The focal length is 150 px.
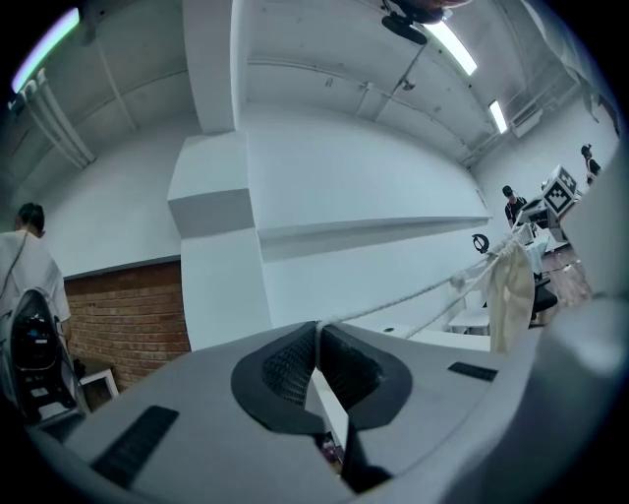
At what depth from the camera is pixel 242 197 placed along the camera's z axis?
0.651 meters

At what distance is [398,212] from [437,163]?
198.5 cm

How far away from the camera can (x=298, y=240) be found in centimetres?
101.0

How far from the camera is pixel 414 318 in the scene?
1.073 m

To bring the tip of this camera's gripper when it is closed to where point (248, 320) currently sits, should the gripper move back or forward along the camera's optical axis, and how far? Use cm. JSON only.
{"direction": "forward", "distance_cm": 50.8}

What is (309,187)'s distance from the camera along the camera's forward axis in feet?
3.230

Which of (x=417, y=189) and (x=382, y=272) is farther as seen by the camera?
(x=417, y=189)

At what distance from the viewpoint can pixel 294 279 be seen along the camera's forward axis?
0.926 metres

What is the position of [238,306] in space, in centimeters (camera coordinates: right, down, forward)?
(-34.9, 26.5, 62.5)

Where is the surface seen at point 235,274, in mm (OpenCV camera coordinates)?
(-376, 118, 665)

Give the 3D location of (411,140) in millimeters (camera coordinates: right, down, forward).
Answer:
(1619, -1812, 1871)

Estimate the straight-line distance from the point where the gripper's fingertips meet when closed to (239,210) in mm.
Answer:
726

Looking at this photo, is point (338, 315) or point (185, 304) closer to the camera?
point (185, 304)

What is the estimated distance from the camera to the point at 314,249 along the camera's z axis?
102.2cm

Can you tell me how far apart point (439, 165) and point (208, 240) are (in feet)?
10.923

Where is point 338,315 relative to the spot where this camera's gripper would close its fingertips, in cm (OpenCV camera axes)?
(15.7, 38.0, 81.5)

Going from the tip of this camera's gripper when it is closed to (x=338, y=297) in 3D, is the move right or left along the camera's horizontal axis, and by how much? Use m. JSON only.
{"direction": "right", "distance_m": 0.160}

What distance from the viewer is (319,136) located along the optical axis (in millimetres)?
1211

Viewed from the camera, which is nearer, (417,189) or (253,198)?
(253,198)

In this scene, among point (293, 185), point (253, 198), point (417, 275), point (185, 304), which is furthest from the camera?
point (417, 275)

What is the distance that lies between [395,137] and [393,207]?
146.9 centimetres

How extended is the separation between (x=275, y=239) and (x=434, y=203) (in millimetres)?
1818

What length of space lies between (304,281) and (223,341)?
56.2cm

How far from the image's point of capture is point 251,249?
0.719 metres

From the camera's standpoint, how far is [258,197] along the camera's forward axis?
0.866 m

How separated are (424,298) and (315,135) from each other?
1.833 metres

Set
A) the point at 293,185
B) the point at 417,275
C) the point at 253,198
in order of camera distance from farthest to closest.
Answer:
the point at 417,275
the point at 293,185
the point at 253,198
